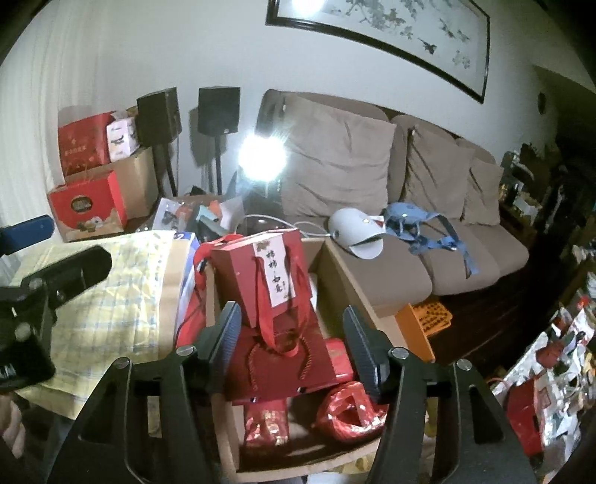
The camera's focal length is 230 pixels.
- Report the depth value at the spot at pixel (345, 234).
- 76.5 cm
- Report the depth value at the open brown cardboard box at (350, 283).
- 36.8 cm
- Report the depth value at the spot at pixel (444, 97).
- 105.2 cm
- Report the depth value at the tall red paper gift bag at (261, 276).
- 30.6 cm
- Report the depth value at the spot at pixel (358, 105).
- 95.5 cm
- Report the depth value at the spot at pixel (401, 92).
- 101.5 cm
